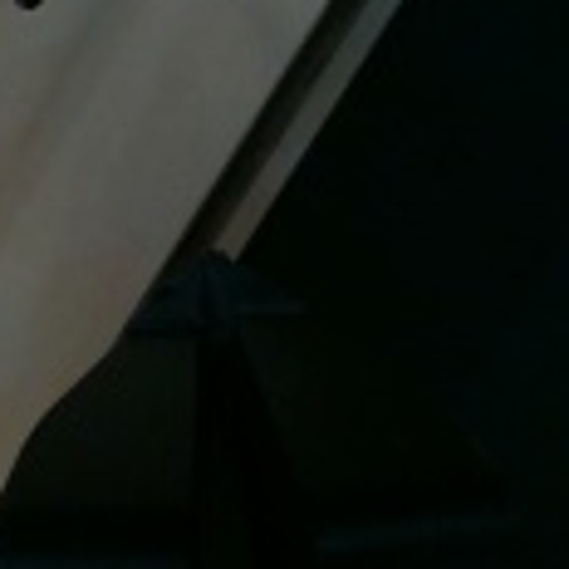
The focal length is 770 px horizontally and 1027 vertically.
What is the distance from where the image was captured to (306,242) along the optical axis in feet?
0.829

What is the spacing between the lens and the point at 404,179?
24.8cm

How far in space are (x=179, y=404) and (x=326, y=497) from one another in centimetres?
2.3

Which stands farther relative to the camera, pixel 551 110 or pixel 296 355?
pixel 551 110

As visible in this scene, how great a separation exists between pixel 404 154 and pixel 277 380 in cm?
16.0

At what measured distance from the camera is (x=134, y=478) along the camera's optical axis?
80 mm

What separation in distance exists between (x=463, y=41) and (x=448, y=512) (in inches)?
7.34

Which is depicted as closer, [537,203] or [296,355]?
[296,355]

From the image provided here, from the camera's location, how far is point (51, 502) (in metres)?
0.075

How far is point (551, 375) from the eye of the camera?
247 millimetres

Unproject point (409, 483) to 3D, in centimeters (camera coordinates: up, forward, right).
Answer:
(-1.5, 8.0, 1.2)

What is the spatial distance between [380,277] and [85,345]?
0.131m

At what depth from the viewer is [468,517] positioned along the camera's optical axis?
0.077 m

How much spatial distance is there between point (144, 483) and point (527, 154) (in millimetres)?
192

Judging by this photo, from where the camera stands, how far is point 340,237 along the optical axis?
0.252m

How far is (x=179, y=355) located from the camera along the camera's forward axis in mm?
103

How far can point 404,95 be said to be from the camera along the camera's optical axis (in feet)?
0.810

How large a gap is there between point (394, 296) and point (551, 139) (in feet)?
0.191

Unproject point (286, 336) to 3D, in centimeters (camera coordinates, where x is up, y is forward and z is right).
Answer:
(-0.5, 10.9, 0.0)

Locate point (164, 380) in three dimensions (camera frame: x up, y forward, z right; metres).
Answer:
(-0.009, 0.098, -0.015)
